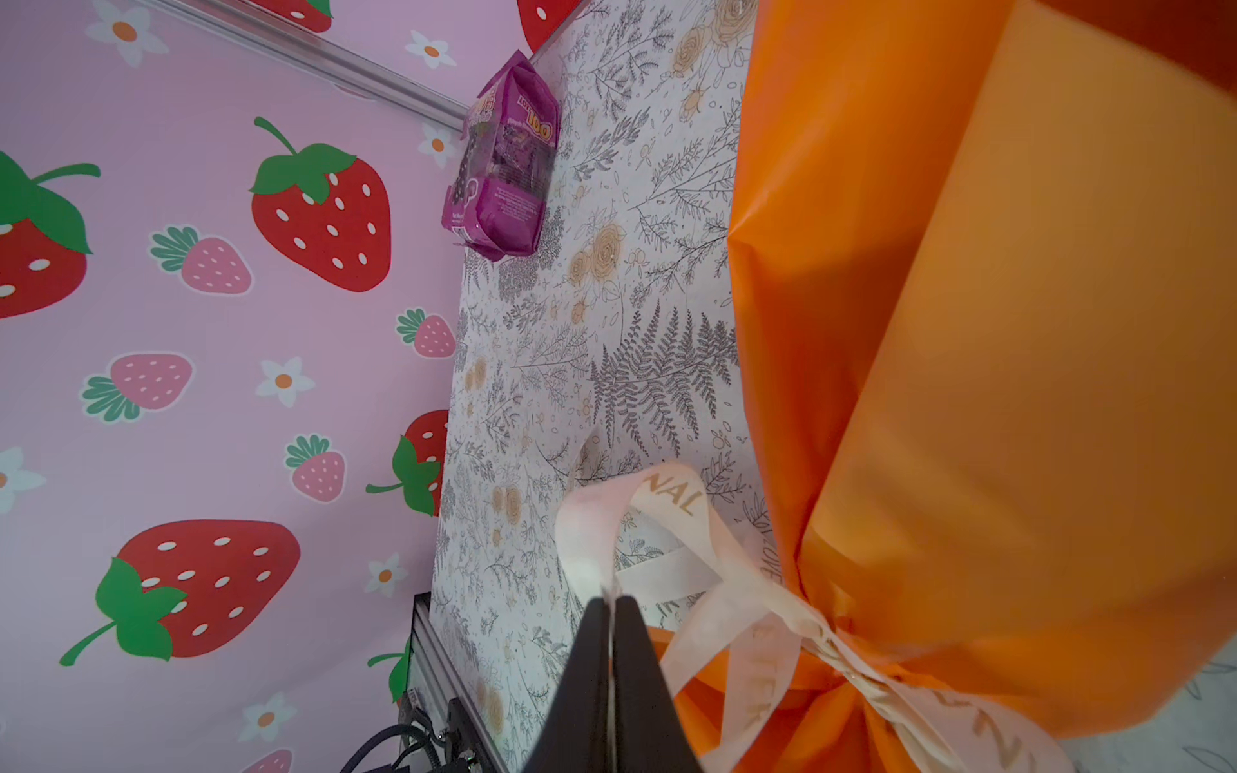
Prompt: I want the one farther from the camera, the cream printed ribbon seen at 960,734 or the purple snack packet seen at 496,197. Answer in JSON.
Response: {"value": "purple snack packet"}

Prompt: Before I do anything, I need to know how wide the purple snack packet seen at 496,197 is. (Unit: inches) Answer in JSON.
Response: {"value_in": 3.6}

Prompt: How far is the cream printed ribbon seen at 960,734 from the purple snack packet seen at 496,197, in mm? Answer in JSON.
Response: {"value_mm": 447}

